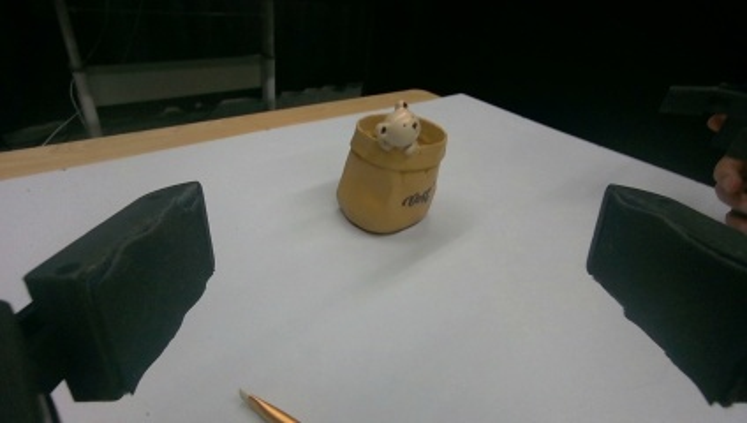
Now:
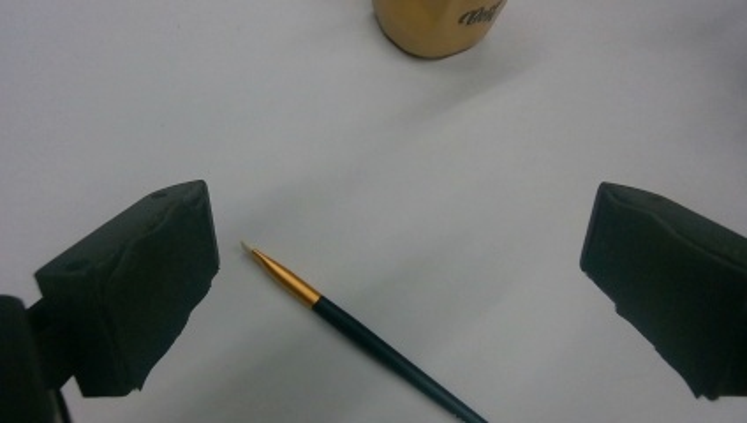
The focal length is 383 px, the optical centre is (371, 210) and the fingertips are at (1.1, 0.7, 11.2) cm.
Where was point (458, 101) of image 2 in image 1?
[414, 261]
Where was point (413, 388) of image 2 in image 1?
out of view
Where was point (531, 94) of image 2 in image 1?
[472, 250]
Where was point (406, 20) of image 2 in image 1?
[363, 208]
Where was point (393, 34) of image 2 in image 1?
[356, 219]
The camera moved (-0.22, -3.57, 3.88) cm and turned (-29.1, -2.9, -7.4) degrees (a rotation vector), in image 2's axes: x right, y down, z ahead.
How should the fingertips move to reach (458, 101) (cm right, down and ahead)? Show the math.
Match in image 1: (414, 261)
Lens distortion: small
Corrected for the turn = (414, 261) rotated by (29.1, 2.9, 7.4) degrees = (443, 66)
Shift in y = 66 - 101 = -35 px
Pixels from centre = 66 - 210 = -144 px
Depth = (focal length * move down - pixels from centre * move ahead) / shift = (383 * (-3.57) - (-144) * 3.88) / (-35) = (-1367.31 - (-558.72)) / (-35) = -808.59 / (-35) = 23.1 cm
Right of the camera = (x - centre x) * depth / focal length = (458 - 371) * 23.1 / 383 = 5.2 cm
Down from the camera = (y - centre y) * depth / focal length = (101 - 210) * 23.1 / 383 = -6.6 cm
Offset = (right, down, depth) - fingertips = (5.2, -6.6, 23.1) - (1.1, 0.7, 11.2) = (4.1, -7.3, 11.9) cm
Between the fingers? no
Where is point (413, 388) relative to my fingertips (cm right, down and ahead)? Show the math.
Match in image 1: out of view, so can't triangulate
Depth by eye ≈ 15.6 cm
Right of the camera = (x - centre x) * depth / focal length = (413 - 371) * 15.6 / 383 = 1.7 cm
Down from the camera = (y - centre y) * depth / focal length = (388 - 210) * 15.6 / 383 = 7.3 cm
Offset = (right, down, depth) - fingertips = (1.7, 7.3, 15.6) - (1.1, 0.7, 11.2) = (0.6, 6.6, 4.4) cm
Between the fingers? no
